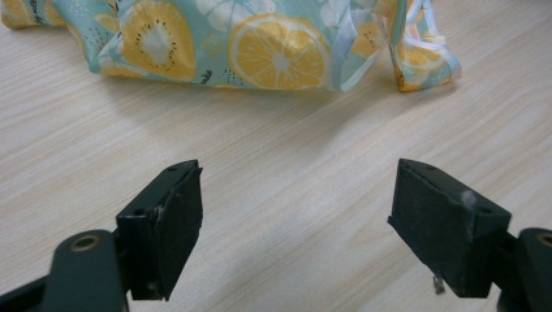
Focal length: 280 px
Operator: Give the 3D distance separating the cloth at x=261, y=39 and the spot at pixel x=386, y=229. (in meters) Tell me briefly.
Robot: Roughly 0.113 meters in a straight line.
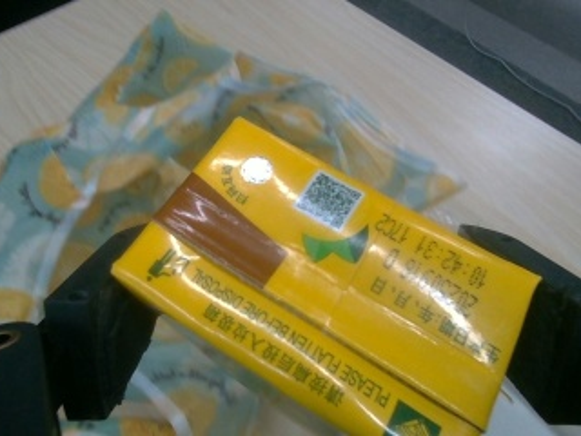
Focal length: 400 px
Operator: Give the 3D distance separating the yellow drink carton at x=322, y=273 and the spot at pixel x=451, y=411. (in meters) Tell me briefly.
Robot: Roughly 0.030 meters in a straight line.
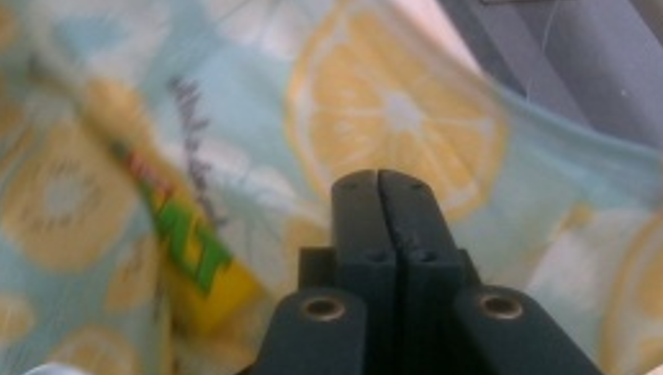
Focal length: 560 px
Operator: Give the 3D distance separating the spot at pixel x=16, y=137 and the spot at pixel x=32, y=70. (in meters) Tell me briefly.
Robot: Roughly 0.028 meters in a straight line.
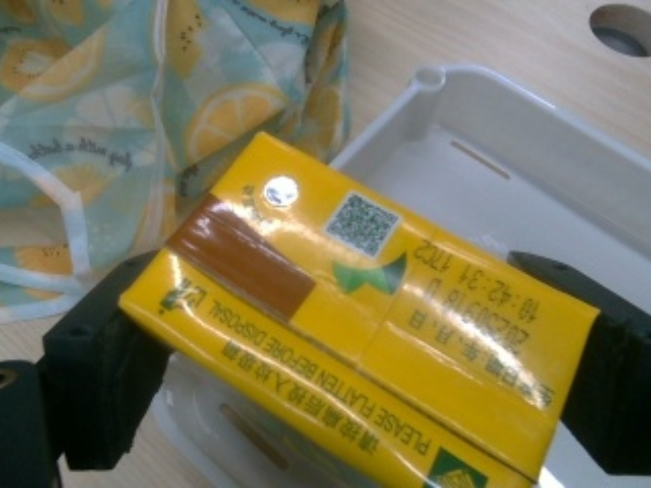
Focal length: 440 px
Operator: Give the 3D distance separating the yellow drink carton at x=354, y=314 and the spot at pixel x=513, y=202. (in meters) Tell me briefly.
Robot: Roughly 0.185 meters in a straight line.
